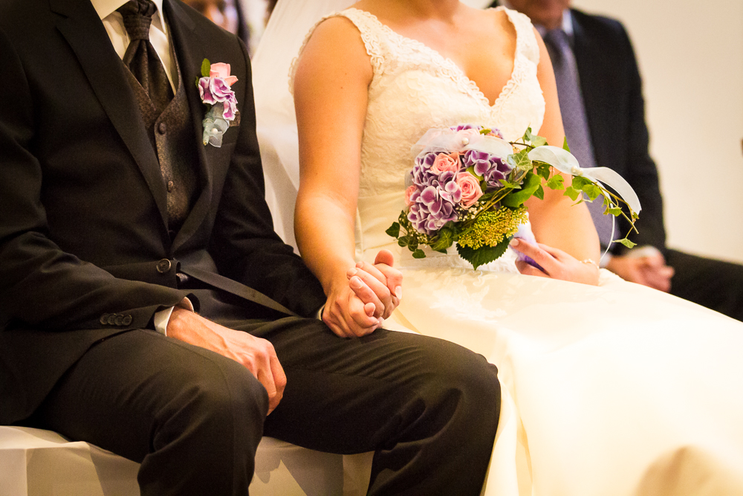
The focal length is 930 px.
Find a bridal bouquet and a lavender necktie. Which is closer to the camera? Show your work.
Bridal bouquet: at (491, 191), depth: about 127.6 cm
Lavender necktie: at (575, 119), depth: about 197.9 cm
Depths: 127.6 < 197.9
Closer: bridal bouquet
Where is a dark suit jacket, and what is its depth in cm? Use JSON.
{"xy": [618, 116], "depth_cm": 202.2}
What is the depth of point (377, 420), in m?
1.082
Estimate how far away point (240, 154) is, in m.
1.315
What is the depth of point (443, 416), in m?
1.061
